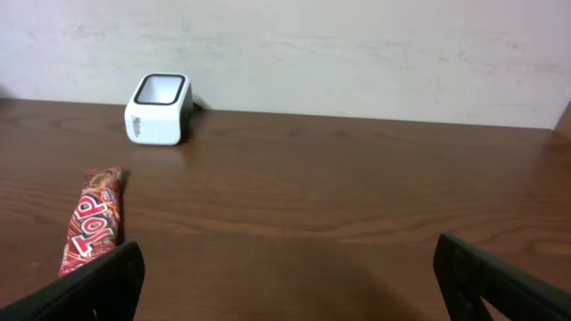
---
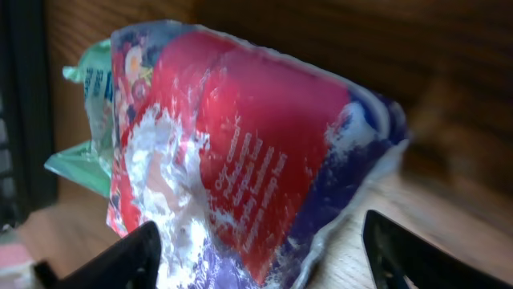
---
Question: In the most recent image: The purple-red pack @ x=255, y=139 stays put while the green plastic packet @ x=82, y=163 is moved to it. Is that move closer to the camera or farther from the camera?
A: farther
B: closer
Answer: B

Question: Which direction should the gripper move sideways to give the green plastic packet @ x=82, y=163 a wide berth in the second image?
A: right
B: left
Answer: A

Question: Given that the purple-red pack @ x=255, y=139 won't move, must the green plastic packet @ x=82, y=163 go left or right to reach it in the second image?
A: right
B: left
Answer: A

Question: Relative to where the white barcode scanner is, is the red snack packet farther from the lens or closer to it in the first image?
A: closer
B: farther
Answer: A

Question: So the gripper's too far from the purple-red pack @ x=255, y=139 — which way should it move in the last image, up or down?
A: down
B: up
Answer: B

